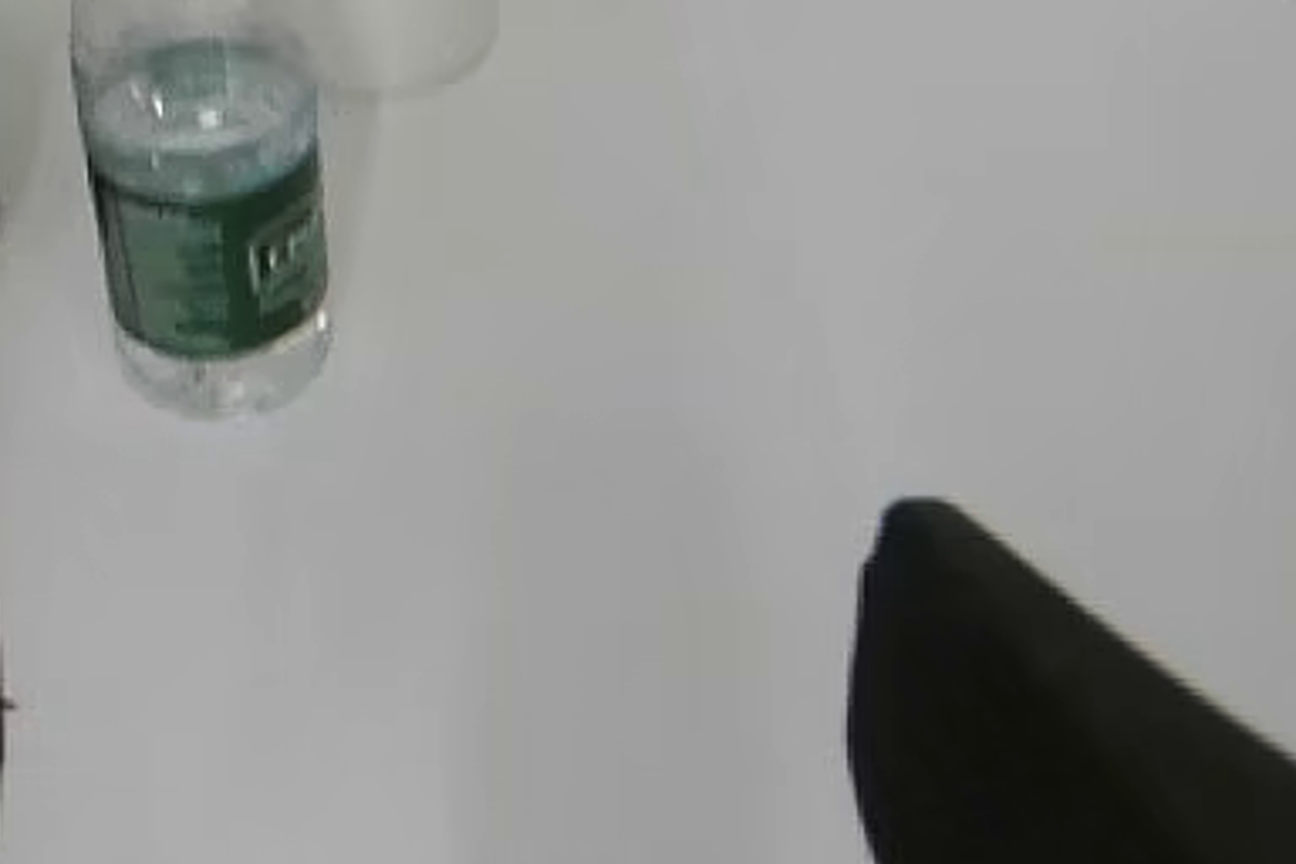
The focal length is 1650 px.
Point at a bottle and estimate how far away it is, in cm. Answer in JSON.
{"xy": [194, 92], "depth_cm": 36.5}
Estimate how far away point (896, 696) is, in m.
0.112
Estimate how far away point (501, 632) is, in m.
0.379
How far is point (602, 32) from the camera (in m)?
0.559
